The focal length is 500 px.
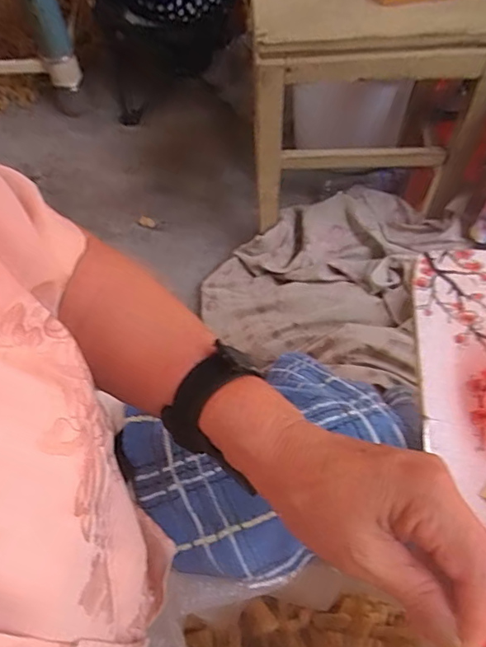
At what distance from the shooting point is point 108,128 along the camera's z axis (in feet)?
4.851

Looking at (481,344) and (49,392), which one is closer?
(49,392)

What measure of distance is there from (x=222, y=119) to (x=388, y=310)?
0.743 m

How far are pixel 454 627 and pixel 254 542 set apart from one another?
8.24 inches

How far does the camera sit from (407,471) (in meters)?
0.213

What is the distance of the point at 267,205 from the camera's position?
1.001m

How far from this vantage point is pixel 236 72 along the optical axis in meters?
1.387

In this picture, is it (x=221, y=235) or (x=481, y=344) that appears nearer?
(x=481, y=344)

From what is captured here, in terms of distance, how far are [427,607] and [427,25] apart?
764mm

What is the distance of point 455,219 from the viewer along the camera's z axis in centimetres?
97.4

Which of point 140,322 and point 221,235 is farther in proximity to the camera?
point 221,235

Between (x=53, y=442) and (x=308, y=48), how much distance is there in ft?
2.306

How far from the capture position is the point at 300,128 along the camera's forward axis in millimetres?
1281

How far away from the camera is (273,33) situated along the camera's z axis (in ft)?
2.488

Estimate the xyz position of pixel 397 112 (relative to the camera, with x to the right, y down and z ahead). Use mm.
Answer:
(336, -439, 1160)

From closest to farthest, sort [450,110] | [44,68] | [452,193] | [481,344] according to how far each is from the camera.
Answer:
[481,344], [452,193], [450,110], [44,68]

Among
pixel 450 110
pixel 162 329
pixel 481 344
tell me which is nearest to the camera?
pixel 162 329

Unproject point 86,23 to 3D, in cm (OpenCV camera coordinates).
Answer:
(-52.8, -97.9, 186.4)

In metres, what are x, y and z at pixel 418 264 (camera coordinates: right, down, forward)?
(0.164, -0.047, 0.476)

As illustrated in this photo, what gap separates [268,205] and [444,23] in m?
0.390

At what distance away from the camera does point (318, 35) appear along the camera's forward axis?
743 millimetres

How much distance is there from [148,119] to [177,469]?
124.3 cm

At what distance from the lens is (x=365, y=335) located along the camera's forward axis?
83.7 centimetres
